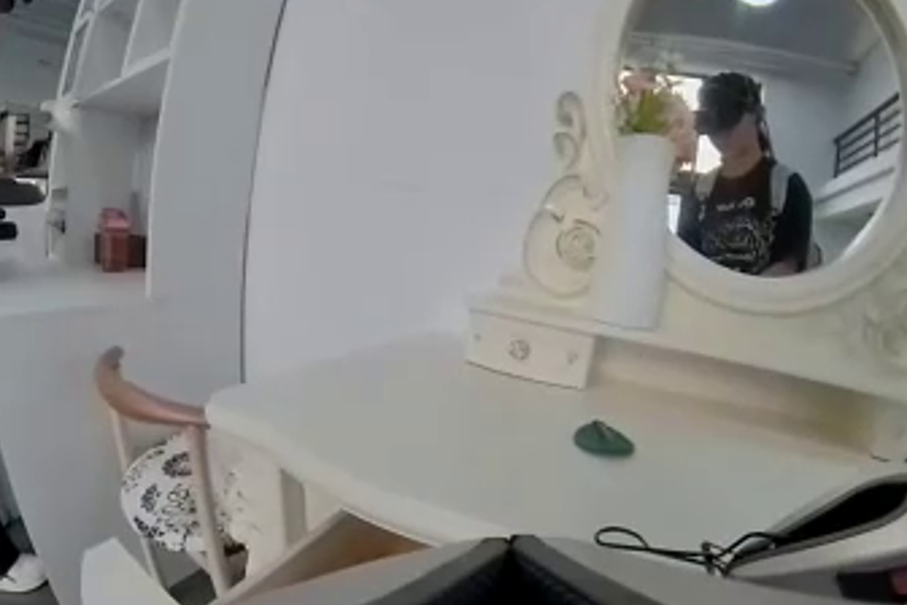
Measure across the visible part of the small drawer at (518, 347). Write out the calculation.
True size: about 16.5 cm
Edge pixels: (469, 336), (590, 364)
Apparent size = sqrt((590 - 469)^2 + (364 - 336)^2) = 124 px
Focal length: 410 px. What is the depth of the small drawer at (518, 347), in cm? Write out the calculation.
Distance = focal length * true size / apparent size = 410 * 16.5 / 124 = 54.6 cm
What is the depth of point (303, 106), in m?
0.762
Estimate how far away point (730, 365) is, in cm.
54.4
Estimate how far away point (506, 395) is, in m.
0.463
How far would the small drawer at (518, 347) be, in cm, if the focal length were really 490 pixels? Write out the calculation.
Distance = focal length * true size / apparent size = 490 * 16.5 / 124 = 65.2 cm
